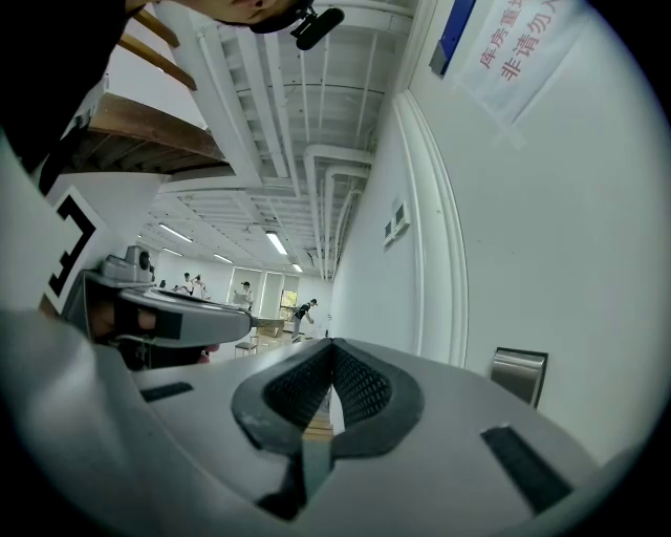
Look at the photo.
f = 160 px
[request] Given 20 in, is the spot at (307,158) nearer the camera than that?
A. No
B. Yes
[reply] A
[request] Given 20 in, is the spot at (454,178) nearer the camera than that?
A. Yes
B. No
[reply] A
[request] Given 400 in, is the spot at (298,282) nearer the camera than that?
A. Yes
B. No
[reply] A
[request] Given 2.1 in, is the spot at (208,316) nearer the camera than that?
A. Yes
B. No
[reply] B
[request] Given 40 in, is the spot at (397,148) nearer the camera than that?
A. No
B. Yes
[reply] B
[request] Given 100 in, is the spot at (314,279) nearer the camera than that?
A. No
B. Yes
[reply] A
